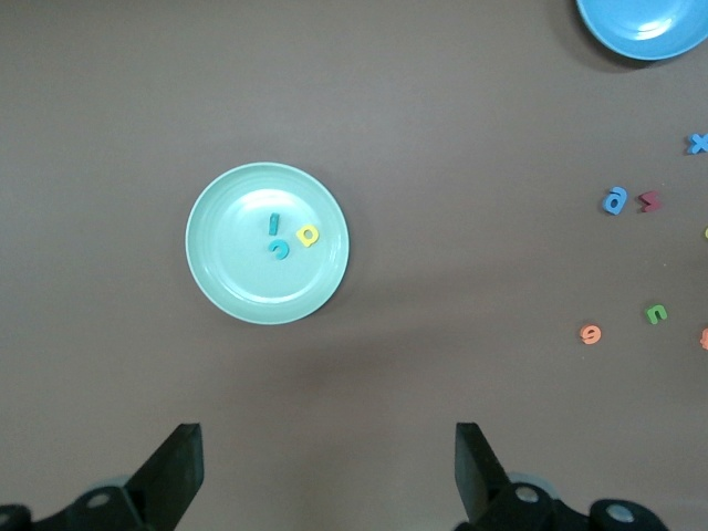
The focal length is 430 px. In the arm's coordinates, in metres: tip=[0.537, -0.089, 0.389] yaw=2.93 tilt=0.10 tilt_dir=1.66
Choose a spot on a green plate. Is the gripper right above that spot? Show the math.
Green plate: at (267, 245)
Spot straight below the gripper: (340, 265)
Error right in the image ≈ -0.091 m
Error up in the image ≈ 0.025 m
Image right, in the arm's axes = (cos(yaw), sin(yaw)) = (cos(2.93), sin(2.93)) = (-0.978, 0.210)
Image up, in the arm's axes = (-sin(yaw), cos(yaw)) = (-0.210, -0.978)
Move = error right · image right + error up · image up = -0.091 · (-0.978, 0.210) + 0.025 · (-0.210, -0.978) = (0.084, -0.044) m
Goal = tip + move = (0.537, -0.089) + (0.084, -0.044) = (0.621, -0.133) m
Length of the move = √(0.084² + (-0.044)²) = 0.095 m
Lined up (within 0.02 m)? 0.095 ≥ 0.02, so no
